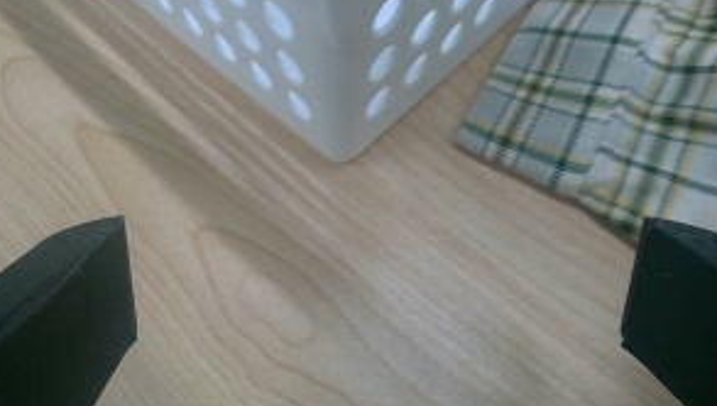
Query: How far off is the basket at (338, 18) from whoever took this picture? (in centimetres) Round it.
Result: 10 centimetres.
Query: How far do you reckon the cloth at (669, 101) is from the basket at (338, 18)? (in centimetres) Round it.
Result: 10 centimetres.
Query: Along the viewing direction, how far away is pixel (674, 304)? (in centimetres) Round it.
Result: 8 centimetres.
Query: From the camera, how far is the cloth at (669, 101)? (in centimetres) Round it.
Result: 15 centimetres.
Query: Between pixel (206, 253) and pixel (285, 52), which is further from where the shot was taken?
Result: Pixel (206, 253).
Query: What is the direct line distance between pixel (343, 304) and pixel (206, 253)? (in centimetres) Round it.
Result: 4 centimetres.
Query: Find the depth of pixel (280, 392). (in centimetres) Round it.
Result: 13 centimetres.
